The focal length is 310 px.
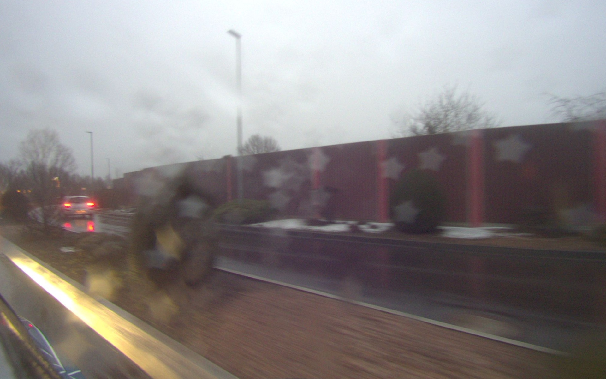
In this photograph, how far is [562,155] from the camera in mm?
8657

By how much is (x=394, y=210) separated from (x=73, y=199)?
35.1 ft

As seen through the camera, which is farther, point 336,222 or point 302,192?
point 302,192

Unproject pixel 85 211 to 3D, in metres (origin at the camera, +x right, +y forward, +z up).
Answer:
(-13.67, 20.21, -1.44)

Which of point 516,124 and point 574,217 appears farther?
point 516,124

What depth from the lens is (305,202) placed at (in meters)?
13.7

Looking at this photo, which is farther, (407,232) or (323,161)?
(323,161)

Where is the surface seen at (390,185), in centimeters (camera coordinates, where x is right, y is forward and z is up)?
(328, 1121, 10)

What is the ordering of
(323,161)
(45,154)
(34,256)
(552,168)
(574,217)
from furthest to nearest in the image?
(323,161)
(45,154)
(552,168)
(574,217)
(34,256)

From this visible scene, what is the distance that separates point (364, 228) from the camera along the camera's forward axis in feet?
32.0

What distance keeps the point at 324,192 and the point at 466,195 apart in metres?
4.57

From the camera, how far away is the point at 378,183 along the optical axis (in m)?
11.5

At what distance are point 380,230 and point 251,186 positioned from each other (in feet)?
26.5

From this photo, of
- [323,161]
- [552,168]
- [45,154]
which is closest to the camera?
[552,168]

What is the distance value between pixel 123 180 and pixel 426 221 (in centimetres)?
2900

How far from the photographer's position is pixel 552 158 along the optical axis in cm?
877

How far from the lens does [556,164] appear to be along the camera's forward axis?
8739 mm

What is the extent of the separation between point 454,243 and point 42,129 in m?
12.3

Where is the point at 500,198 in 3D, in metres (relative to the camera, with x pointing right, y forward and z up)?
(5.97, 9.31, -0.29)

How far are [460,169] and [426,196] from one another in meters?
2.12

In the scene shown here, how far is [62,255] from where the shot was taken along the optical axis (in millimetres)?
6817

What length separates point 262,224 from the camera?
12331 mm

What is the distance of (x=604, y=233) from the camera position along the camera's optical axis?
273 inches
